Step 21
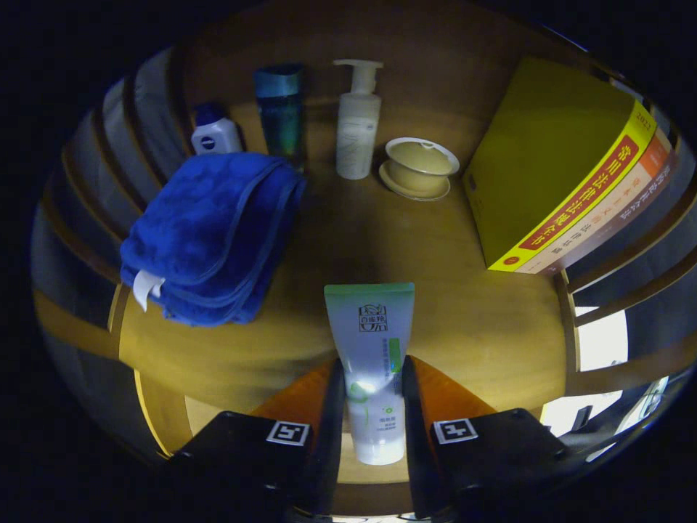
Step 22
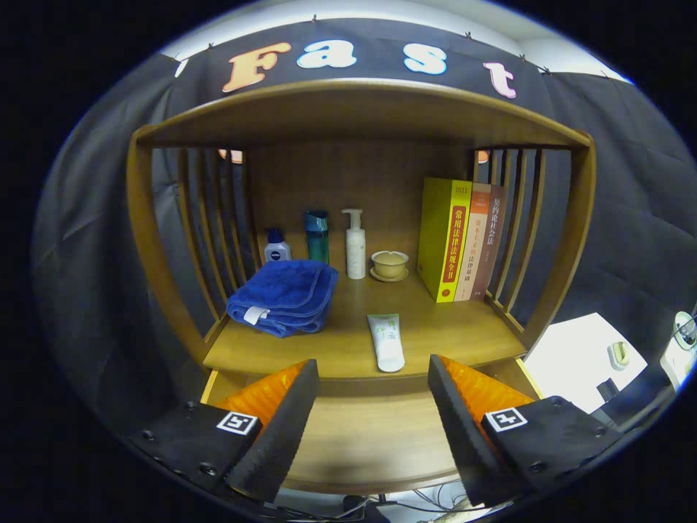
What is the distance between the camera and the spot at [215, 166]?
It's about 14.2 inches away.

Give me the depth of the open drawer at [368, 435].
11.0 inches from the camera.

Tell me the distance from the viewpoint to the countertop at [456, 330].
Depth: 14.6 inches.

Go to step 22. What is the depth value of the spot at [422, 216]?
It's 21.1 inches away.

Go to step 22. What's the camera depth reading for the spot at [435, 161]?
Approximately 19.0 inches.

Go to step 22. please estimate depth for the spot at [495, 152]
Roughly 14.6 inches.

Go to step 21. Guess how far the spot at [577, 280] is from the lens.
Around 7.1 inches.

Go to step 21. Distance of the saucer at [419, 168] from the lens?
I'd say 8.9 inches.

